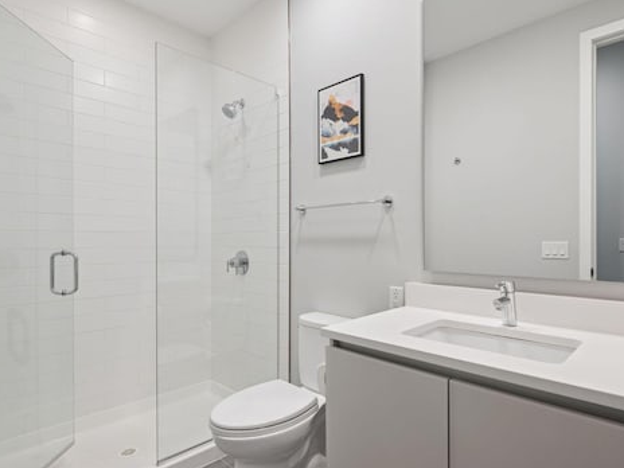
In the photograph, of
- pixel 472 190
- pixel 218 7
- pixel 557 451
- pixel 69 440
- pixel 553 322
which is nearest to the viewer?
pixel 557 451

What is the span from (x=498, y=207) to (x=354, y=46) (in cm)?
110

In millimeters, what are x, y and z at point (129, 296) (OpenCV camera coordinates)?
(-1184, 411, 2541)

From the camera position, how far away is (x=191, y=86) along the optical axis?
2098 mm

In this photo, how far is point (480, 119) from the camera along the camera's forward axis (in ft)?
4.81

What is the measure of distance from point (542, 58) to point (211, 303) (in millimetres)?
1984

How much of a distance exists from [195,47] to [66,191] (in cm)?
141

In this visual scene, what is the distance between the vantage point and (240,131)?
2.30 meters

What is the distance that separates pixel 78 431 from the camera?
228 cm

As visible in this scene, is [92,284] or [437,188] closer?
[437,188]

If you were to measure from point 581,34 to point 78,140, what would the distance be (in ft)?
8.33

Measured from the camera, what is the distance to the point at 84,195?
2369 mm

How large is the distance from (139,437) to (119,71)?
2.24m

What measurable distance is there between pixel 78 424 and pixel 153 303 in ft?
2.61

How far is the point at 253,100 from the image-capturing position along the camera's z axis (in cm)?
233

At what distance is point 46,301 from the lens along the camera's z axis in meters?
2.02

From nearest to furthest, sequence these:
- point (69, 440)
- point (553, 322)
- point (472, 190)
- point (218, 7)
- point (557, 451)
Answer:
point (557, 451)
point (553, 322)
point (472, 190)
point (69, 440)
point (218, 7)

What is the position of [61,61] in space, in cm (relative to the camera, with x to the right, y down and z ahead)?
(-135, -93, 214)

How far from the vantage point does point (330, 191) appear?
6.74 ft

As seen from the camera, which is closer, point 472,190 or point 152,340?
point 472,190

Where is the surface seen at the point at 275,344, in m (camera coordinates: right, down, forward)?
(-0.22, 0.68, 2.33)

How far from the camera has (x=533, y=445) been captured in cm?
82

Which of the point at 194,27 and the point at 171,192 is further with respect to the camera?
the point at 194,27
